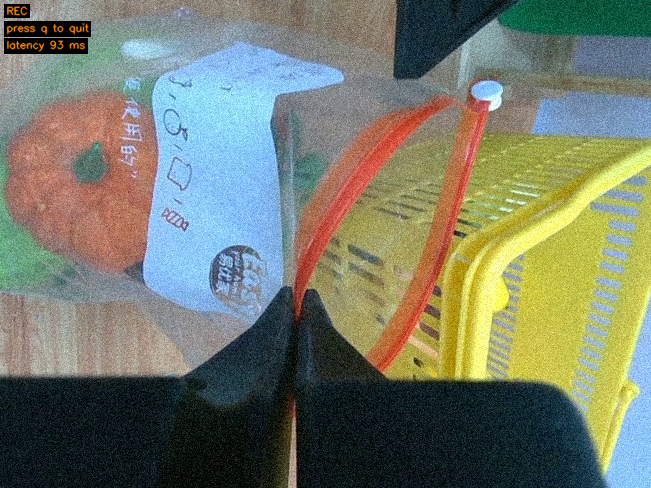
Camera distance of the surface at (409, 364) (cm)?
Around 30 cm.
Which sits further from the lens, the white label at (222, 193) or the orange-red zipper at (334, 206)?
Looks like the white label.
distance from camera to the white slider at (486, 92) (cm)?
I'd say 23 cm.
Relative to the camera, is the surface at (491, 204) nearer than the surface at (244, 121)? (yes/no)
No
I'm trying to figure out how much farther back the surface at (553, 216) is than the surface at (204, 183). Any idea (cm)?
That's about 9 cm.
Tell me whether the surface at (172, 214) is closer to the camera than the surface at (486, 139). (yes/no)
Yes
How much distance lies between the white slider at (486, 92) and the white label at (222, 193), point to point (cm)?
Just about 15 cm.
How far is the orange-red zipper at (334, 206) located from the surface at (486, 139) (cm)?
Roughly 39 cm in a straight line.
